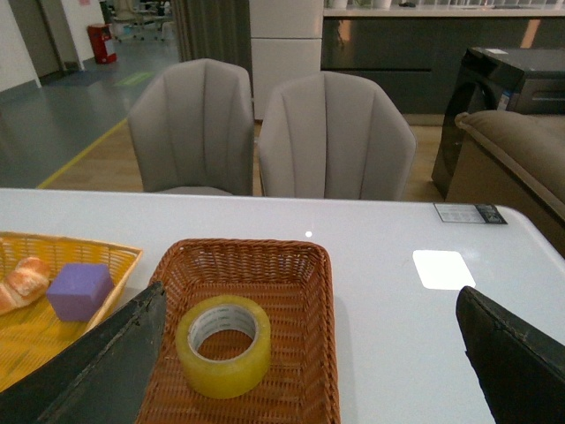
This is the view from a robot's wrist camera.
1. How far into the scene is the basket at (300, 291), counting from the camera in cm?
54.8 centimetres
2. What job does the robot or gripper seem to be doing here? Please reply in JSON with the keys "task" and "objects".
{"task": "probably picking up items or sorting them between containers", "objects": ["roll of tape", "brown container", "yellow container", "purple block"]}
3. I need the depth offset of point (329, 162) relative to point (241, 230), please. Measure in cm.
44.8 centimetres
4. Could you estimate how far the tape at (223, 346) is from the camera in cm?
46.5 centimetres
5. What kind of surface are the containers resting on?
A white tabletop
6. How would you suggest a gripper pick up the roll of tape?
Pinch the wall of the ring, with one finger inside the hole and the other outside, then lift it straight up.
7. Looking at this photo, is point (325, 130) or point (233, 336) farther from where the picture was taken?
Point (325, 130)
